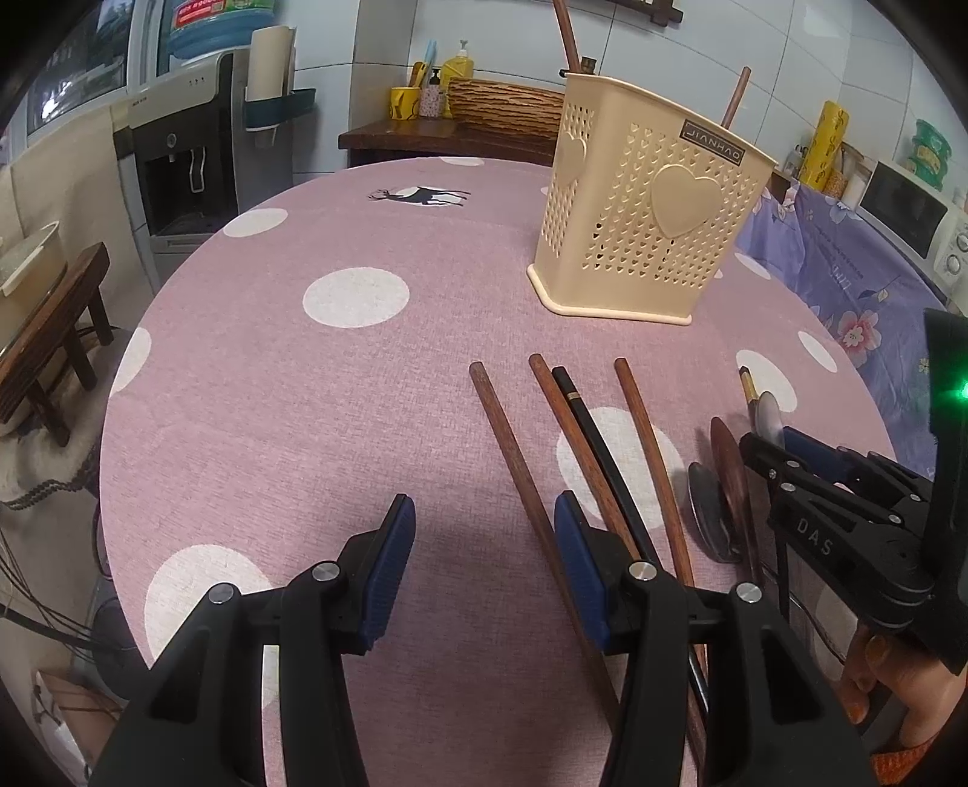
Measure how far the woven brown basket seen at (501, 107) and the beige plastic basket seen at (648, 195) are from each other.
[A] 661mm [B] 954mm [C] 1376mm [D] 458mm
A

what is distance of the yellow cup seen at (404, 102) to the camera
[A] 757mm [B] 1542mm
A

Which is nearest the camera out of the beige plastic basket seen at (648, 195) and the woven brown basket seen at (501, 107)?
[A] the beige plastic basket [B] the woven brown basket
A

